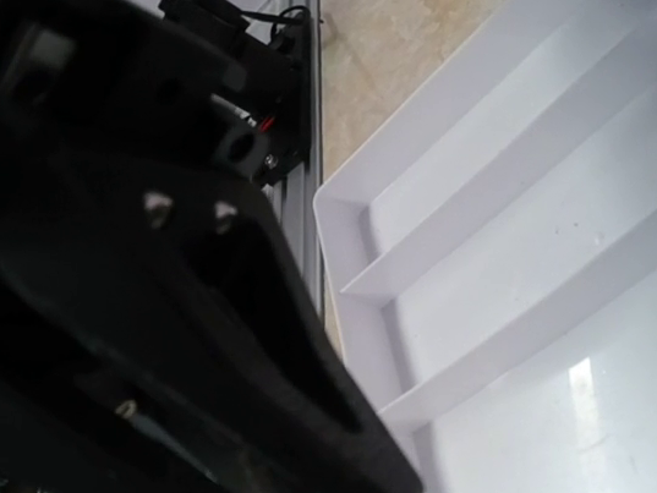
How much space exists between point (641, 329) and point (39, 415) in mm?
222

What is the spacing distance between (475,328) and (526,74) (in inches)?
5.76

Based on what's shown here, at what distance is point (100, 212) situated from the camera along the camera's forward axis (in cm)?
8.2

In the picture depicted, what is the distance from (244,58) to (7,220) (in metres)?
0.476

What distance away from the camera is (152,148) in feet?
0.361

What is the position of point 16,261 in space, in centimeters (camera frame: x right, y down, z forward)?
(-4.5, 0.2, 8.4)

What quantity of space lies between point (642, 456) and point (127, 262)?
209mm

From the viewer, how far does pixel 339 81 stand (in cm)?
51.2

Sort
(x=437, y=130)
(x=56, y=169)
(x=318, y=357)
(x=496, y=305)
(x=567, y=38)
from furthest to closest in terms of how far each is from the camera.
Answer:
(x=437, y=130), (x=567, y=38), (x=496, y=305), (x=318, y=357), (x=56, y=169)

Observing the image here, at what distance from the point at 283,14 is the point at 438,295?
0.440 metres

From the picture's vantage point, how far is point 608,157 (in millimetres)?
275

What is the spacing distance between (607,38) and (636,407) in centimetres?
18.6

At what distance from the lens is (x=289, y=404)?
0.289ft

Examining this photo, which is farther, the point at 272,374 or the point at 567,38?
the point at 567,38

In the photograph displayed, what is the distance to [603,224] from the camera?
0.263m

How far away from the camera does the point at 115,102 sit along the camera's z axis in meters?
0.103

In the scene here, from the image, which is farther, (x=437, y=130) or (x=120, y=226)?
(x=437, y=130)

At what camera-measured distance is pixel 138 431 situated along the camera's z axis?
10.0 cm

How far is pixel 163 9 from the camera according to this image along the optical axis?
0.471 m

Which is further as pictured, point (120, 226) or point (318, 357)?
point (318, 357)

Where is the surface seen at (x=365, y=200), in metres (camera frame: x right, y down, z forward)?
(0.024, -0.030, 0.403)

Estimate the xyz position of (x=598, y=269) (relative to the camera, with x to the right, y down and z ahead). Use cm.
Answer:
(10.7, 0.9, 23.7)

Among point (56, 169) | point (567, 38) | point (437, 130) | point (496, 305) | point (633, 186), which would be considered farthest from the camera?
point (437, 130)
